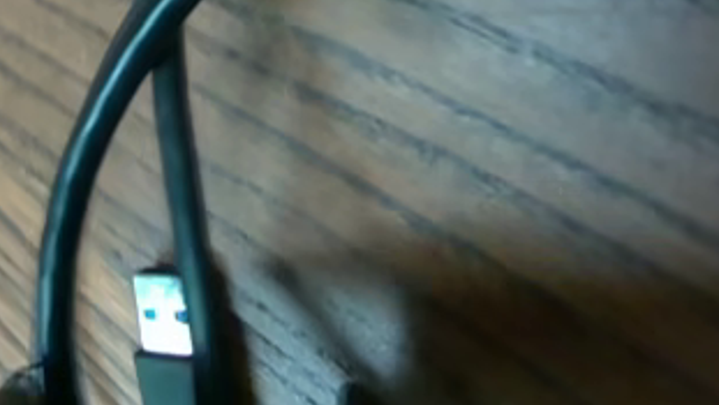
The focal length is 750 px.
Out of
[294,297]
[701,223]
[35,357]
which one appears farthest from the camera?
[35,357]

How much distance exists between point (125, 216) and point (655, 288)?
76 millimetres

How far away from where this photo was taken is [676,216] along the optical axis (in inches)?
3.44

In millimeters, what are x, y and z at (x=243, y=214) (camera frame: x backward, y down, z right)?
(-110, 2, -17)

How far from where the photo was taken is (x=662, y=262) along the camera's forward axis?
0.089m

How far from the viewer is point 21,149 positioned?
12.5 centimetres

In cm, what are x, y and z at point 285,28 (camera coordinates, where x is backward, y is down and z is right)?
(-9.8, -2.3, -1.0)

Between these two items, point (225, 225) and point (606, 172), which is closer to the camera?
point (606, 172)

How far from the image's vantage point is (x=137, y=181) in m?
0.116

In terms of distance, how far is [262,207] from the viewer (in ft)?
0.355

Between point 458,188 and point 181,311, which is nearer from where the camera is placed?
point 458,188

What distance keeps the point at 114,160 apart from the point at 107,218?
0.011 m

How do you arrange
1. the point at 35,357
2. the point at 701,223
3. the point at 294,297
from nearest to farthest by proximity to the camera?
the point at 701,223
the point at 294,297
the point at 35,357

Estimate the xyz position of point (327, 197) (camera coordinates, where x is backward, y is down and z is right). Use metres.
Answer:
(-0.104, -0.001, -0.005)

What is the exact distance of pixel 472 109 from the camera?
0.092 metres

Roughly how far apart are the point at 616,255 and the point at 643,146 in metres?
0.013

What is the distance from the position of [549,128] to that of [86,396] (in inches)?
3.82

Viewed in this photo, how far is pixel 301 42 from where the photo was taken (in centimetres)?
9.8

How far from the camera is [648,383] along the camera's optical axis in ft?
0.309

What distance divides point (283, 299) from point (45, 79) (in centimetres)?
5.4

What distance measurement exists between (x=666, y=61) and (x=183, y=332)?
0.246 ft

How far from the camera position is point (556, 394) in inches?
3.90
